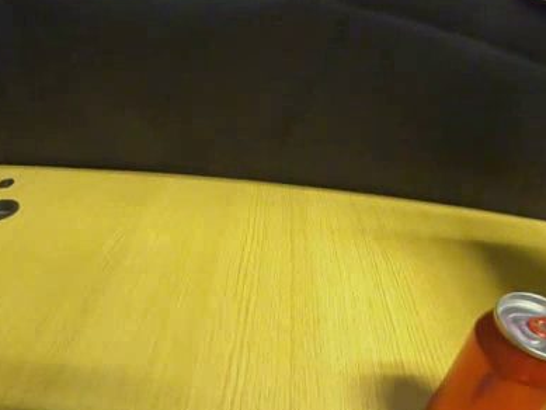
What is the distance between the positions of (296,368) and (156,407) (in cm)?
10.1

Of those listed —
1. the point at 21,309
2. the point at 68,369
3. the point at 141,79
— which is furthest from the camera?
the point at 141,79

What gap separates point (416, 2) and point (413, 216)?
0.282 meters

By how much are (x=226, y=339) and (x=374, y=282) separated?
155 millimetres

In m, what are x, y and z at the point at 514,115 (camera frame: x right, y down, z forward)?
(0.276, -0.126, 0.458)

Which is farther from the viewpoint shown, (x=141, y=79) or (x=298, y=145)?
(x=298, y=145)

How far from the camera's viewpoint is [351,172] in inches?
20.25

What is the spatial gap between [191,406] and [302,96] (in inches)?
13.72

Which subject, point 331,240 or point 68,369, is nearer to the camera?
point 68,369

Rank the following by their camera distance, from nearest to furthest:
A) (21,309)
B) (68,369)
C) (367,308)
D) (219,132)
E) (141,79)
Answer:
(68,369)
(21,309)
(367,308)
(141,79)
(219,132)

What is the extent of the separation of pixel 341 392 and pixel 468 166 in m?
0.363

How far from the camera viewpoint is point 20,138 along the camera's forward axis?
48.3cm

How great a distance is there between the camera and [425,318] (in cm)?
35.3

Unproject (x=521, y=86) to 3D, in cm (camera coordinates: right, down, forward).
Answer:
(27.3, -15.9, 43.0)

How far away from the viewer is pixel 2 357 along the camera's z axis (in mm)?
254

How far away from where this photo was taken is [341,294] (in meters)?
0.371

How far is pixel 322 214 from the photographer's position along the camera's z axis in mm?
505

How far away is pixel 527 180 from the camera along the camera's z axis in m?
0.522

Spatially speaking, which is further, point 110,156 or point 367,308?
point 110,156

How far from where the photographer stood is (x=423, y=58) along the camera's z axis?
419 mm

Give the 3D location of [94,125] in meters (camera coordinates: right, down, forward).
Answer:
(-0.199, -0.108, 0.477)

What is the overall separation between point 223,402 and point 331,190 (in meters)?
0.346

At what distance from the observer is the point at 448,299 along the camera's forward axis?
0.381 m
